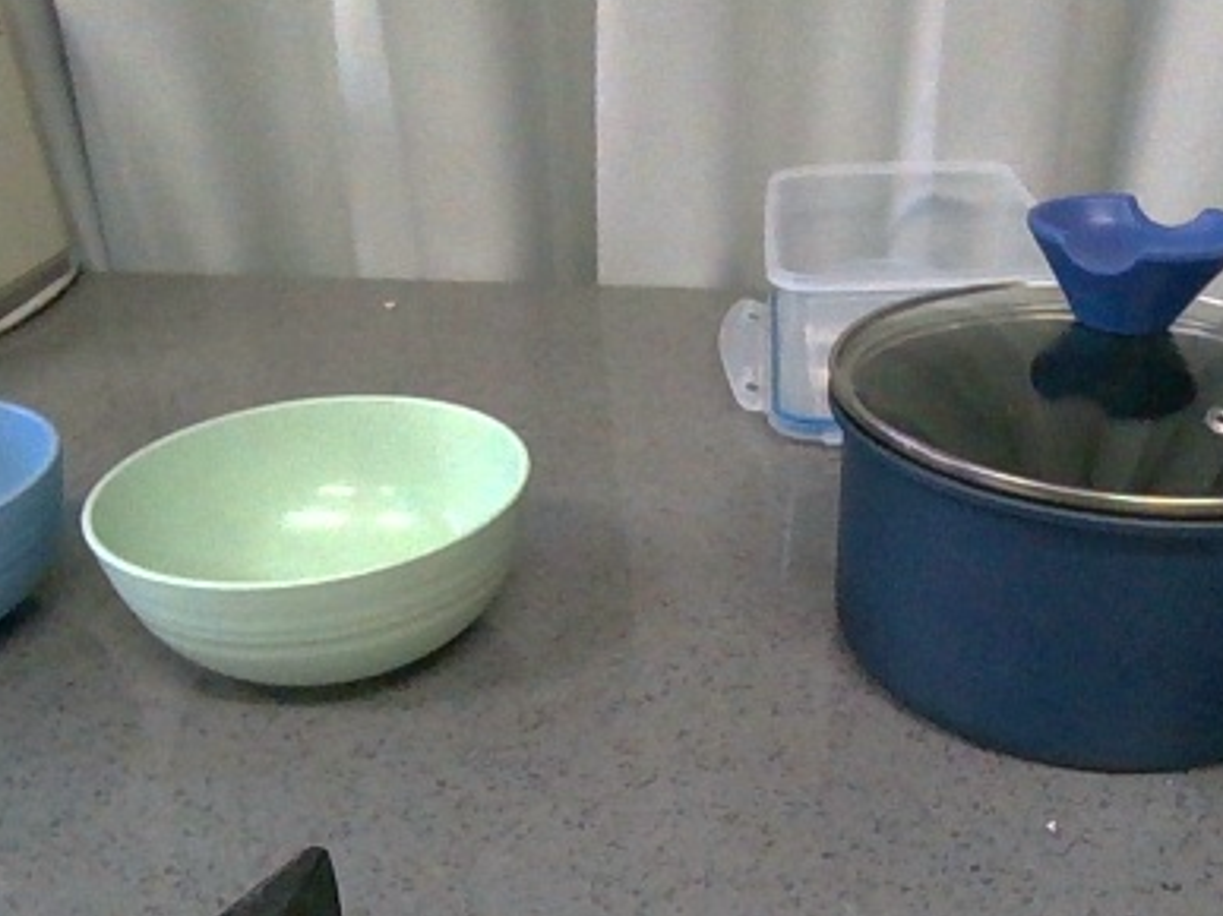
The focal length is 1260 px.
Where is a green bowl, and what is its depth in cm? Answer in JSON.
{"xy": [304, 541], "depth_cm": 43.3}
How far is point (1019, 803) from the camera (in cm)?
33.7
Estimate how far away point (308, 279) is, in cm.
75.5
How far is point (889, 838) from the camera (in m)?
0.33
